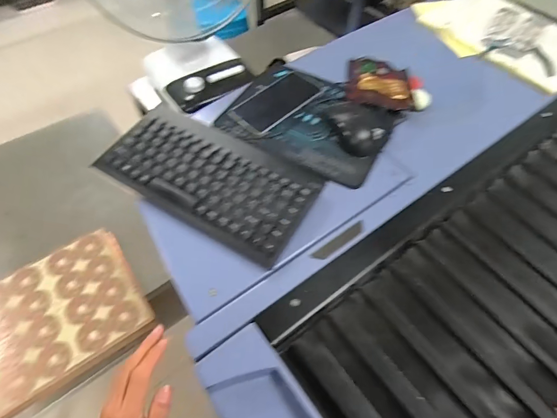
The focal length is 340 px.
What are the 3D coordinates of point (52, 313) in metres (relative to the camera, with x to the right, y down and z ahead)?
(-0.408, 0.189, 0.616)

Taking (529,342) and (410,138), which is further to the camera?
(410,138)

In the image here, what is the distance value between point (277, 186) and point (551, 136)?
463 mm

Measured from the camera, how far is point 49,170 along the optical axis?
933 millimetres

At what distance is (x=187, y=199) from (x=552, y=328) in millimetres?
456

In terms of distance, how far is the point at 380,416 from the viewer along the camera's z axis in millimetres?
351

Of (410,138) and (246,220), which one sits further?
(410,138)

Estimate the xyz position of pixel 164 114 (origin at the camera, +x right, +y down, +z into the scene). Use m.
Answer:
(-0.172, -0.142, 0.512)

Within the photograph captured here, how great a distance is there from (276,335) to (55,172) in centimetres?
87.4

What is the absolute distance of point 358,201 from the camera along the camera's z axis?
0.47m

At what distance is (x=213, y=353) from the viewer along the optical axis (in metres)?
0.36

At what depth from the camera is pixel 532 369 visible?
360 mm

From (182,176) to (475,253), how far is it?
1.300 feet

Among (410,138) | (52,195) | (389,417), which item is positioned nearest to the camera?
(389,417)

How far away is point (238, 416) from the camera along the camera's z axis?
35.1 centimetres

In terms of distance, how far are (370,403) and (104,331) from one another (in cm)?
48.7

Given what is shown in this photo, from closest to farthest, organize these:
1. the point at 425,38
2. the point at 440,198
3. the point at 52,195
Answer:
the point at 440,198
the point at 425,38
the point at 52,195

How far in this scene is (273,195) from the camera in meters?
0.45

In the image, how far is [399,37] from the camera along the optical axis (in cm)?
70.6

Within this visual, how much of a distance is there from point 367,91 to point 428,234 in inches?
10.90

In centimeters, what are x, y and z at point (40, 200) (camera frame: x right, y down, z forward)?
(-64.2, -2.2, 91.9)

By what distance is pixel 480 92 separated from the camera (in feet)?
1.98

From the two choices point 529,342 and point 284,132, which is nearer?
point 529,342
